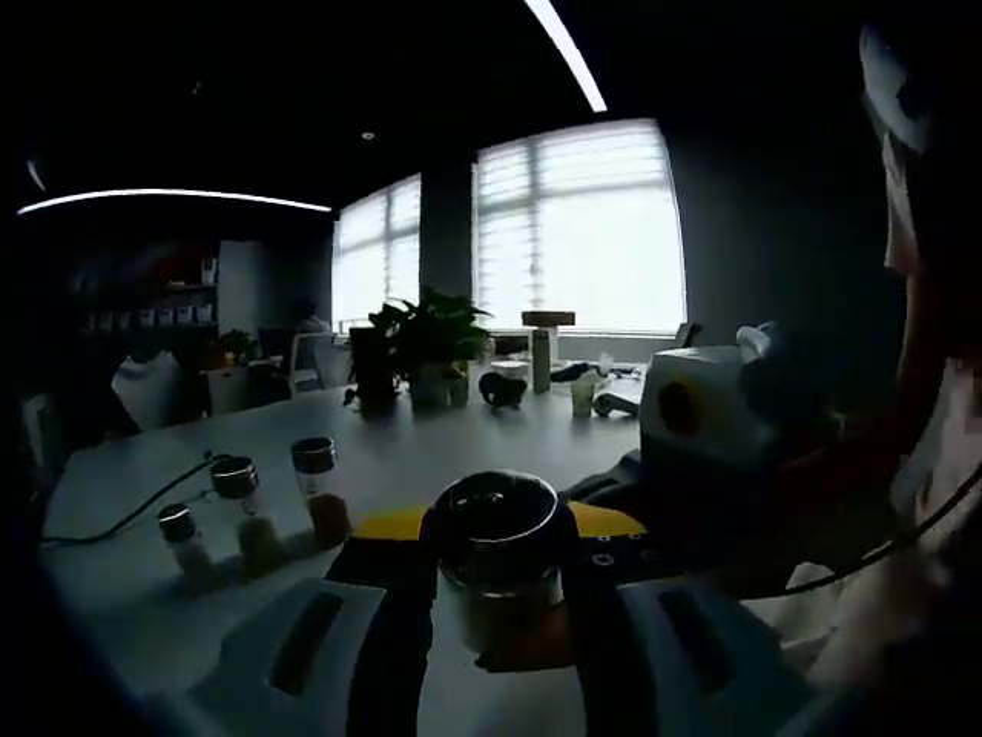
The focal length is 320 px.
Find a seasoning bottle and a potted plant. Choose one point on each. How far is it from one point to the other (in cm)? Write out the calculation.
Seasoning bottle: pixel (312, 453), depth ≈ 29.4 cm
Potted plant: pixel (434, 337), depth ≈ 93.5 cm
Gap in the image plane ≈ 17.8 cm
Depth gap = 93.5 - 29.4 = 64.1 cm
Distance = sqrt(gap in the image plane^2 + depth gap^2) = sqrt(17.8^2 + 64.1^2) = 66.5 cm
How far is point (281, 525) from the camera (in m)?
0.314
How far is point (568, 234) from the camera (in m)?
2.283
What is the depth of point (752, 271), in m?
1.555
